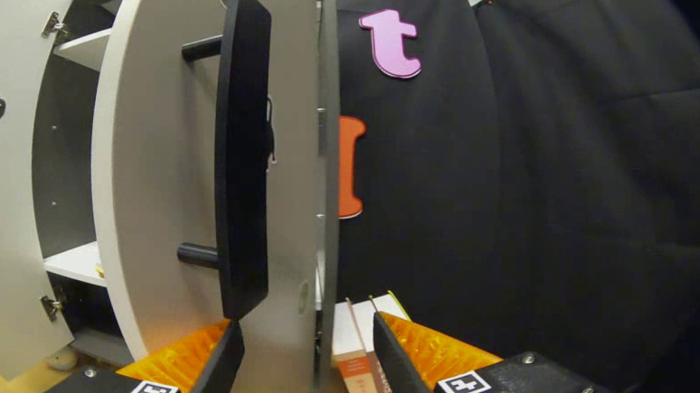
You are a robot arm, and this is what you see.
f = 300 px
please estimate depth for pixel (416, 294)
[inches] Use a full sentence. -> From the viewpoint of this photo, pixel (416, 294) is 31.8 inches away.
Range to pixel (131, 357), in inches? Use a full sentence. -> In this image, the depth of pixel (131, 357) is roughly 12.6 inches.
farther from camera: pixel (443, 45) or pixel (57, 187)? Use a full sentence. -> Of pixel (443, 45) and pixel (57, 187), the more distant from the viewpoint is pixel (443, 45).
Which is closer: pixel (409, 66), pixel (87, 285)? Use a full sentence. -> For pixel (409, 66) versus pixel (87, 285), closer to the camera is pixel (87, 285).
